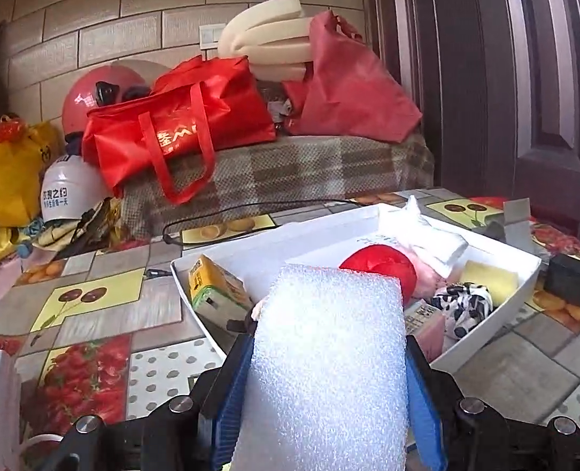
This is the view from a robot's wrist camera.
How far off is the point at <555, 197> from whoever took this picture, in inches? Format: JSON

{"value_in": 23.4}

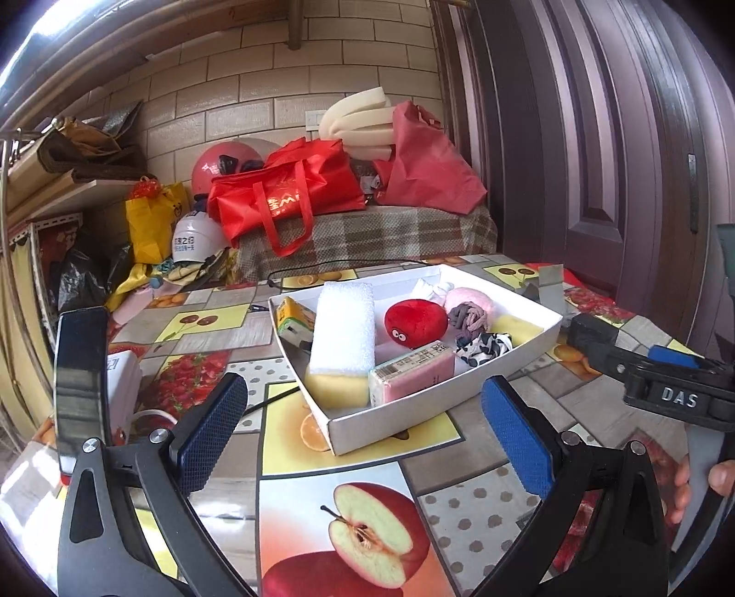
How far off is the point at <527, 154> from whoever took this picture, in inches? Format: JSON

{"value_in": 26.9}

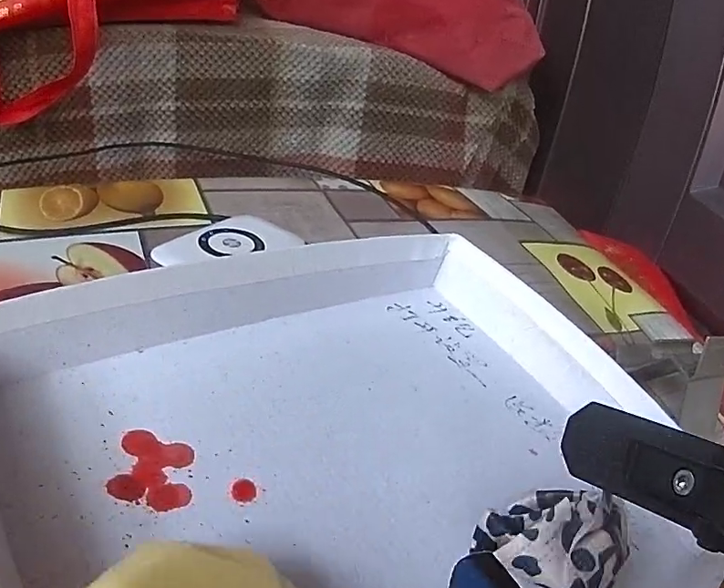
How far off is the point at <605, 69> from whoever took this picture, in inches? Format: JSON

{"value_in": 26.3}

